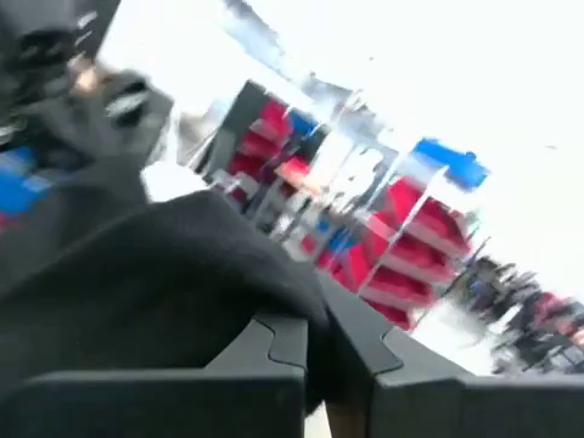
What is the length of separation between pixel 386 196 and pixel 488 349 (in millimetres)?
2711

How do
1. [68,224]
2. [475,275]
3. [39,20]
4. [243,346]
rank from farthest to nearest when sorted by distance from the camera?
1. [475,275]
2. [39,20]
3. [68,224]
4. [243,346]

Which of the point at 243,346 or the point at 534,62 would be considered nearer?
the point at 243,346

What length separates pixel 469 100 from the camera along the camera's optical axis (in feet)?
12.978

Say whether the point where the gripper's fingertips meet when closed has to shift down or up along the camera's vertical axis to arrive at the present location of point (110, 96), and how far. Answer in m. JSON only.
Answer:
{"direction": "up", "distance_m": 0.124}

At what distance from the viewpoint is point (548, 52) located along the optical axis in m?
3.411

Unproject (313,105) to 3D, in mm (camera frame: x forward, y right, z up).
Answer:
(5119, 267, 1466)

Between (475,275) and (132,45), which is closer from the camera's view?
(132,45)

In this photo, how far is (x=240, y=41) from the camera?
4640mm

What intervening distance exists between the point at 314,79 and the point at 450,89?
1695 mm

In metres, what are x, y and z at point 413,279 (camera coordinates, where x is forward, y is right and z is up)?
(3.549, 1.069, -0.536)

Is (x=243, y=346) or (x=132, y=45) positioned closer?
(x=243, y=346)

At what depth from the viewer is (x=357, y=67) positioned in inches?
176.65

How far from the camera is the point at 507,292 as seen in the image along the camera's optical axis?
4.723 meters

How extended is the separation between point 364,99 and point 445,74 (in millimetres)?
936

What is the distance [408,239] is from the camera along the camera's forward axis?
3.215 m

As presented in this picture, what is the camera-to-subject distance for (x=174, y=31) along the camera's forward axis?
4.230 m

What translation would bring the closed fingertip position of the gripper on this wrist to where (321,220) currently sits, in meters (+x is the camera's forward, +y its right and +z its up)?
(3.891, 0.289, 0.000)

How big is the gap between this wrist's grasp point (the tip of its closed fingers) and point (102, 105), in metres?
0.277

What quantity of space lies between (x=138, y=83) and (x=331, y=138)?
15.474 feet

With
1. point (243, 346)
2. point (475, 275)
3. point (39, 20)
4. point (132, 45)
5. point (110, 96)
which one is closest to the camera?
point (243, 346)

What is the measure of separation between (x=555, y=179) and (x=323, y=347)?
14.763ft

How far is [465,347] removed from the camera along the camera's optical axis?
4624 millimetres

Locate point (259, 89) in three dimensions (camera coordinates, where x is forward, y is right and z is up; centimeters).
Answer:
(470.2, -39.1, 154.6)

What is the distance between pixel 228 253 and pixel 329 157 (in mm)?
4833

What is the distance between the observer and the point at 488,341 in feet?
15.748

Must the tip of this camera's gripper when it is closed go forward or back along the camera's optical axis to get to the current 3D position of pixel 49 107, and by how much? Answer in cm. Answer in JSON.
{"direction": "forward", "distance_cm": 16.6}
